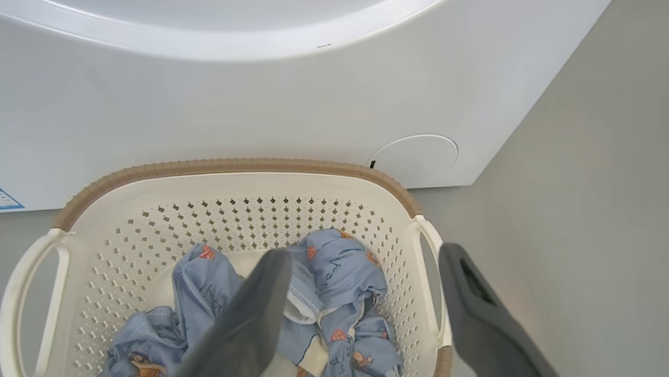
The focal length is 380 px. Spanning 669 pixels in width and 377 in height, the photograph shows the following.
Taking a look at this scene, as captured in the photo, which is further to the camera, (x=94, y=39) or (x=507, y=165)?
(x=507, y=165)

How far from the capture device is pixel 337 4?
0.260 metres

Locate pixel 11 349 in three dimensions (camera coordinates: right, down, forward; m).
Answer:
(-0.190, 0.094, 0.232)

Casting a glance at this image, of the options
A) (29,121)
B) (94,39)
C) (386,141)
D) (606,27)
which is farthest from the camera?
(606,27)

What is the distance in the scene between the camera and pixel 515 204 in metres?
0.499

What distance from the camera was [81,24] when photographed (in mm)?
247

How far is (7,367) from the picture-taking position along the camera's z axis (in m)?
0.229

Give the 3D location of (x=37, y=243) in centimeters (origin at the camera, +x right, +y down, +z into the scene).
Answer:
(-20.1, 3.7, 27.1)

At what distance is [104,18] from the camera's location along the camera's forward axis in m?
0.250

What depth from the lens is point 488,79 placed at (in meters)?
0.317

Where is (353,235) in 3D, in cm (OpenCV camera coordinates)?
(2.1, 5.2, 40.6)

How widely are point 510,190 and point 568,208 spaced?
90 mm

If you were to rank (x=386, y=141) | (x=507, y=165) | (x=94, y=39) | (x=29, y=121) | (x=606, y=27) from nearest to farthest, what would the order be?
(x=94, y=39), (x=29, y=121), (x=386, y=141), (x=507, y=165), (x=606, y=27)

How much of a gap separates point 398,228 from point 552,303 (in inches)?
9.47

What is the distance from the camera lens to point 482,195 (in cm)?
50.0

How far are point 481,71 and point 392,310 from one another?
0.236 meters

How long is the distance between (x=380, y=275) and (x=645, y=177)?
0.502 metres

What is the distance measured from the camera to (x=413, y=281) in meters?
0.322

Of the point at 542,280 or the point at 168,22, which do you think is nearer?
the point at 168,22

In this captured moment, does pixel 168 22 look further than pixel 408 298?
No

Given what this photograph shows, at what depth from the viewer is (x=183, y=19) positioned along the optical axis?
25.8 centimetres

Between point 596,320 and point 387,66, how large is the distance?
39.6cm

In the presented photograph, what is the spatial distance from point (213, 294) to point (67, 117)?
0.611ft
